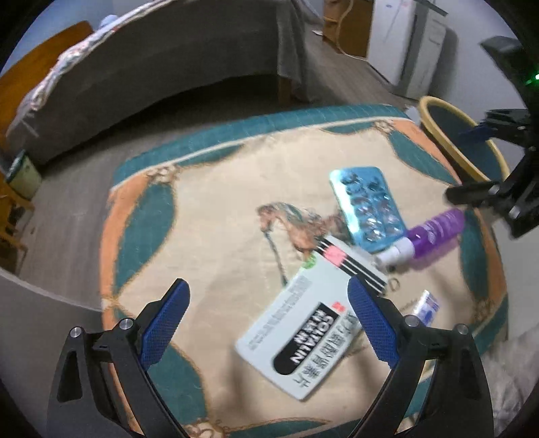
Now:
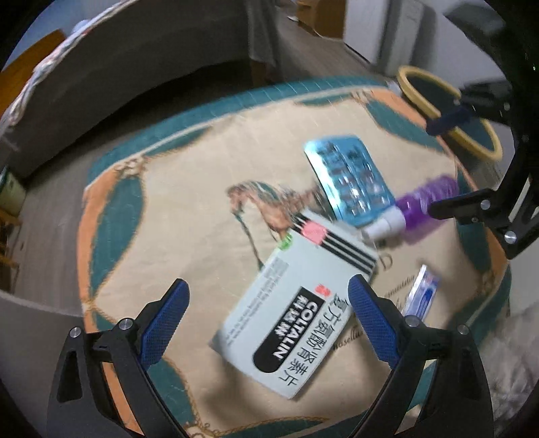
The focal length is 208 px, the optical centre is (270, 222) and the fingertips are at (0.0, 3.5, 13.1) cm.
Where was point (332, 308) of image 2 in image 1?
[345, 322]
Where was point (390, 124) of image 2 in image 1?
[408, 156]
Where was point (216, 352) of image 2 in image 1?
[238, 355]
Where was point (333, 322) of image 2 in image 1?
[345, 335]
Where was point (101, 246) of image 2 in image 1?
[128, 248]
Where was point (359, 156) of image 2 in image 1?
[379, 187]
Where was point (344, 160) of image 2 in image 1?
[365, 190]
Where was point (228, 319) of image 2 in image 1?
[252, 326]
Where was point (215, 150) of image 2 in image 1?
[247, 168]
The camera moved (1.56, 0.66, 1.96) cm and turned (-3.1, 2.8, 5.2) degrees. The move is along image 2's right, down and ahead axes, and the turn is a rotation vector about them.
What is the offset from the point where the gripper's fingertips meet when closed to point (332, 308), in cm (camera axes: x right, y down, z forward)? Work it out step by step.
Same point in image 1: (345, 322)
Lens distortion: too large to triangulate
Depth ≈ 12.8 cm
Right of the camera ≈ 4.2 cm
Down from the camera ≈ 5.8 cm
From the fingertips = (right, down, depth) - fingertips = (4.2, 5.8, 12.8) - (0.0, 3.5, 13.1) = (4.2, 2.3, -0.3) cm
Between the fingers? no
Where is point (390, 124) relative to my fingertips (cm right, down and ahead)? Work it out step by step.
Same point in image 1: (408, 156)
Lens distortion: too large to triangulate
Depth ≈ 21.9 cm
Right of the camera ≈ 15.9 cm
Down from the camera ≈ -13.1 cm
From the fingertips = (right, down, depth) - fingertips = (15.9, -13.1, 21.9) - (0.0, 3.5, 13.1) = (15.9, -16.6, 8.8) cm
Between the fingers? no
